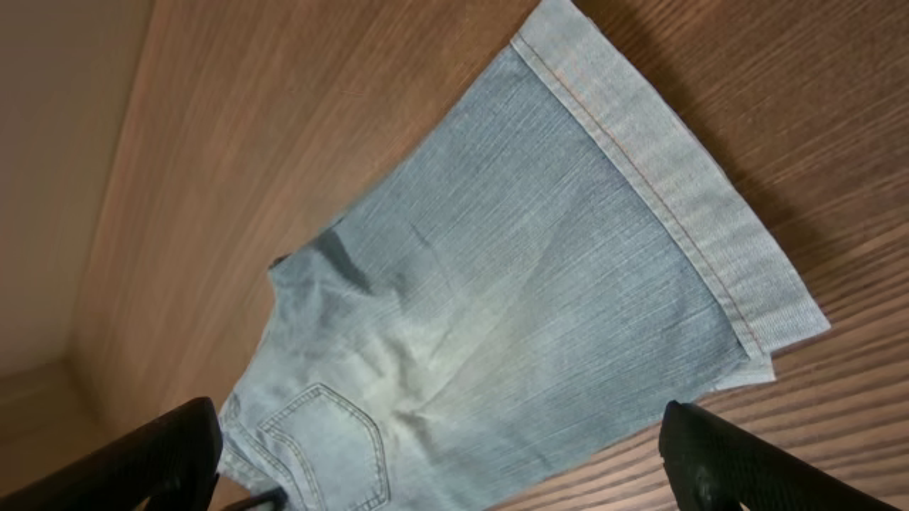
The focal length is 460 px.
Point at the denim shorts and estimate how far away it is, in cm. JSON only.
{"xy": [554, 286], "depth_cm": 26.5}
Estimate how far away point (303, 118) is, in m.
0.362
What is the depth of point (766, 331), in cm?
21.3
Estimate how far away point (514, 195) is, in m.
0.268
